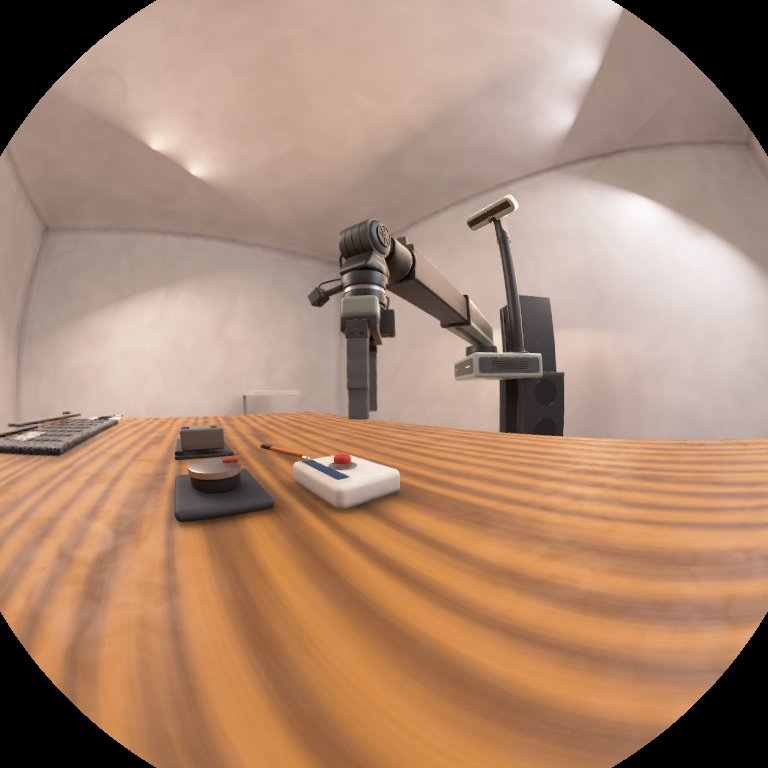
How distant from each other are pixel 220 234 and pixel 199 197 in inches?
24.62

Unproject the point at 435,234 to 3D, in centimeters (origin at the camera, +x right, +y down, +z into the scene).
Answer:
(44.3, -128.7, 204.4)

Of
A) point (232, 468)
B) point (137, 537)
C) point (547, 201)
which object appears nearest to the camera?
point (137, 537)

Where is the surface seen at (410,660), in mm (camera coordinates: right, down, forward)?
(12, 127, 76)

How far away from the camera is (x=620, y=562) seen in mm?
105

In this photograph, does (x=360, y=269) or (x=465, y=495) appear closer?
(x=465, y=495)

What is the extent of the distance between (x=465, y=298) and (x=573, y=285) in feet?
3.564

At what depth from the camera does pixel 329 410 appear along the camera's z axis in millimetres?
3007

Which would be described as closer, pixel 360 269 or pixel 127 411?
pixel 360 269

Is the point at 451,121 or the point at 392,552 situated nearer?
the point at 392,552

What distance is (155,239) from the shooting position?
1.645 m

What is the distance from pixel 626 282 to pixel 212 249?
3356 mm

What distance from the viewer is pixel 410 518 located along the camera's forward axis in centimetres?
23.6

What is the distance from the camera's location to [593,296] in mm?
1178

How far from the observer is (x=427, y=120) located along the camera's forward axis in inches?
39.64

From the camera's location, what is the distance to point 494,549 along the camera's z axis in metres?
0.168

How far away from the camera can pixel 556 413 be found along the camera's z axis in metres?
0.949

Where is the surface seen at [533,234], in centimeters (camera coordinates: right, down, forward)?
(100.5, -100.5, 142.0)

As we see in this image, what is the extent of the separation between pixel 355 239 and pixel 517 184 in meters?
1.959

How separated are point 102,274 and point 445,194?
10.204ft

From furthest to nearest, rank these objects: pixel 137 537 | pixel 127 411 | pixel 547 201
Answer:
1. pixel 127 411
2. pixel 547 201
3. pixel 137 537

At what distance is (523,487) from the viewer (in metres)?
0.285

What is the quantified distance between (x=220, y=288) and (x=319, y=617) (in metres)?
2.792
